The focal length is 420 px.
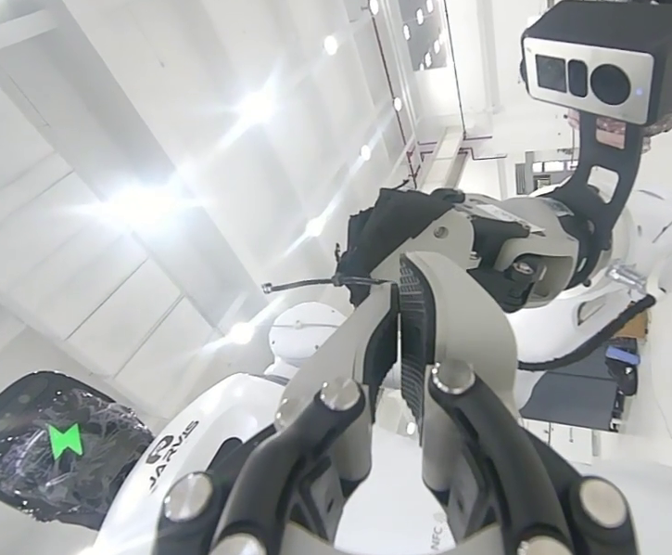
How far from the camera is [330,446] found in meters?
0.079

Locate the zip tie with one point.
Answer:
(288, 286)

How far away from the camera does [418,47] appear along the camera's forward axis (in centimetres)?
559.2

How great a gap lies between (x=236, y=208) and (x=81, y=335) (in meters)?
1.527

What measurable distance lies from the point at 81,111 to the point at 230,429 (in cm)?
304.0

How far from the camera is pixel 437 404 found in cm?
8.1

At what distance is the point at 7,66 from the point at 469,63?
4901 millimetres

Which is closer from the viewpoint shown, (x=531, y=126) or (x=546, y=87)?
(x=546, y=87)

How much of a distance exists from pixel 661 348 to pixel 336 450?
3.960 metres

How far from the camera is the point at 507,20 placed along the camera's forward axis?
189.33 inches

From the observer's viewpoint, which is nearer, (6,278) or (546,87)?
(546,87)

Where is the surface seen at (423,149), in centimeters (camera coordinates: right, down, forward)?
(144.2, -203.6, 643.4)

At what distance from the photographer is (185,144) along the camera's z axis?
336.7cm

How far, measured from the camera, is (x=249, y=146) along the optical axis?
3.868 m

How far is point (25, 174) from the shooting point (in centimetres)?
262.9

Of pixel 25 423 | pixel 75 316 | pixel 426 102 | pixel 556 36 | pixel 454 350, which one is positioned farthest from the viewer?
pixel 426 102

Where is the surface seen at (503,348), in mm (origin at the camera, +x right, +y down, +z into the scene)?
(40, 17, 93)

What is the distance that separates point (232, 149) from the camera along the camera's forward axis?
3709 millimetres
